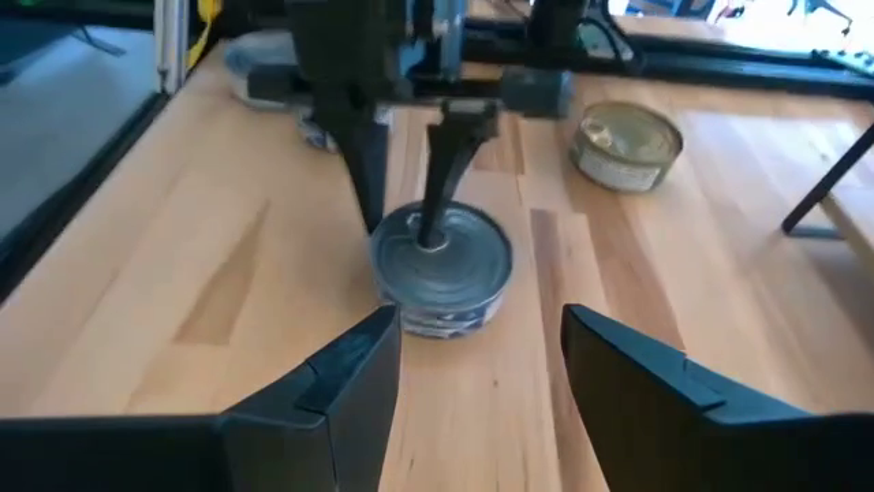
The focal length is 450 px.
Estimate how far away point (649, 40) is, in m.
0.506
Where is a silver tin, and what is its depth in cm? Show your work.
Pixel: (444, 282)
Edges: (374, 270), (510, 270)
Size in pixels = 510 - 374 = 136 px
Real size ≈ 7.9 cm
Distance = focal length * real size / size in pixels = 450 * 7.9 / 136 = 26.1 cm
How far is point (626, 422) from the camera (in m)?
0.076
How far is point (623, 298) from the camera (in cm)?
29.0
